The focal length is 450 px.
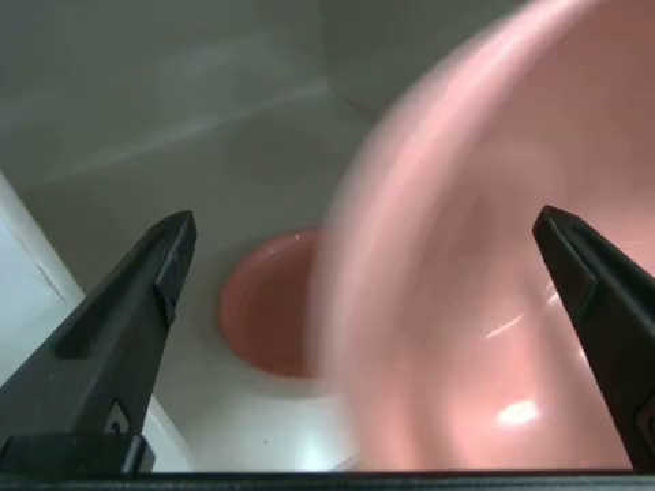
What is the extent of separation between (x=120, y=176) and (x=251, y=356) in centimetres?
32.7

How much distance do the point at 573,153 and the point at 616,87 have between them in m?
0.022

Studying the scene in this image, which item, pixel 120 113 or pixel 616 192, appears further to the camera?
pixel 120 113

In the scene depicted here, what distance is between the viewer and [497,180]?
0.472ft

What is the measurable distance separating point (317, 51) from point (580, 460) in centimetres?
59.8

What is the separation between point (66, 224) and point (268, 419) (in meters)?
0.321

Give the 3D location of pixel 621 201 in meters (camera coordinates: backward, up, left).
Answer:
(-0.156, 0.016, -0.104)

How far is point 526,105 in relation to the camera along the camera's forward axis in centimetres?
13.1

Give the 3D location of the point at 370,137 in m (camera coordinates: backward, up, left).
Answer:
(-0.581, 0.140, -0.057)

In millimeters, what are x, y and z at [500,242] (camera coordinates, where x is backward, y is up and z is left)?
(-156, 1, -61)

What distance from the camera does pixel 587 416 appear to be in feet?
0.528

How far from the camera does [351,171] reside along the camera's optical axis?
528 mm

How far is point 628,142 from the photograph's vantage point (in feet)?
0.462

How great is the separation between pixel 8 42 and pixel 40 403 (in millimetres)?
510

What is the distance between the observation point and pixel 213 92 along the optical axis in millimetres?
598

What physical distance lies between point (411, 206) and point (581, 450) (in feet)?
0.401

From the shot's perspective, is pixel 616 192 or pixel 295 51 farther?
pixel 295 51

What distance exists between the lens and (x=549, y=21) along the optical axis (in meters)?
0.103

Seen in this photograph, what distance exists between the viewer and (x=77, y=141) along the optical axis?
533mm

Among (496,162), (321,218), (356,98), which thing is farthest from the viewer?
(356,98)

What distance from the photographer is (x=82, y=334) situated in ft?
0.280

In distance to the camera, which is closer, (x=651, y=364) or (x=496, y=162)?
(x=651, y=364)

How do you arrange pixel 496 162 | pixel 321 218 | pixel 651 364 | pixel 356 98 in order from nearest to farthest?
1. pixel 651 364
2. pixel 496 162
3. pixel 321 218
4. pixel 356 98
